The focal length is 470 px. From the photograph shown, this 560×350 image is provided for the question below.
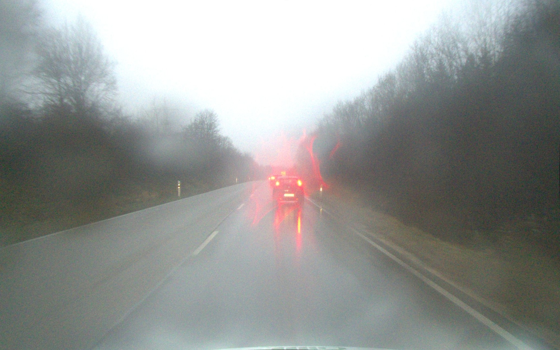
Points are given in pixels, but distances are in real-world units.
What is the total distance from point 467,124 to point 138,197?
20.5 metres

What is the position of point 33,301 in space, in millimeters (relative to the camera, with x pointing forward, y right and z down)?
(5802, -3095, 1515)

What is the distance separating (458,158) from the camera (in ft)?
63.9

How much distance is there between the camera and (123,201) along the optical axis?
85.7 ft

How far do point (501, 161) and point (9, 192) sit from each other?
17428mm

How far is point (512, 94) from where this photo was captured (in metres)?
14.5

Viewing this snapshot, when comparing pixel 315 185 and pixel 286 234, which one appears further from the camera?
pixel 315 185

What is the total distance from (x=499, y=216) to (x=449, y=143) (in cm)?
745

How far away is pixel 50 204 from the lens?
1841cm

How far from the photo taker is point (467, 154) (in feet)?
60.0

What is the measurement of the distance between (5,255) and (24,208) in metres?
8.27

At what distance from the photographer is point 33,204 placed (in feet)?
56.2

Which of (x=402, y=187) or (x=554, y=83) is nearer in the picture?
(x=554, y=83)

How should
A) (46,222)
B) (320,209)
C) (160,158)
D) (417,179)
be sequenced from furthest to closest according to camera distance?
1. (160,158)
2. (320,209)
3. (417,179)
4. (46,222)

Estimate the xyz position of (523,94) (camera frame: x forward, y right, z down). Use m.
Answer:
(15.59, 7.92, -2.45)

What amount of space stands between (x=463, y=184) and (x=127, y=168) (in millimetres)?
23854

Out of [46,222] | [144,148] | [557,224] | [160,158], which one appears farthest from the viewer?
[160,158]

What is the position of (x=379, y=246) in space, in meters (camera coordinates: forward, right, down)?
(10.43, 2.10, 1.56)

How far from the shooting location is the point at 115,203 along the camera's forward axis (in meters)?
24.5

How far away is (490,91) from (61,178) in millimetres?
19767

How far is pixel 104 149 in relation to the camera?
94.2 feet

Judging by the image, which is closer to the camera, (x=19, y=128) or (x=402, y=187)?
(x=19, y=128)

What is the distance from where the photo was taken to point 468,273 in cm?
764
